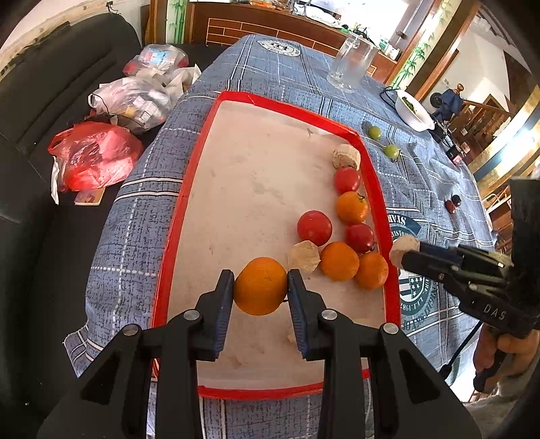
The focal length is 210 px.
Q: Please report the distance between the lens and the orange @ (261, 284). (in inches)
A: Approximately 4.2in.
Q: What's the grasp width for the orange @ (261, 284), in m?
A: Approximately 0.029m.
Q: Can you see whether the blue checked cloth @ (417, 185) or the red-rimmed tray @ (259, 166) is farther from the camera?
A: The blue checked cloth.
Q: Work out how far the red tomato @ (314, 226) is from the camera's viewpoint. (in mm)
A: Approximately 170mm.
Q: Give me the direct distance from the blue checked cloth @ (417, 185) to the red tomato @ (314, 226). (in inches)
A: Approximately 11.1in.
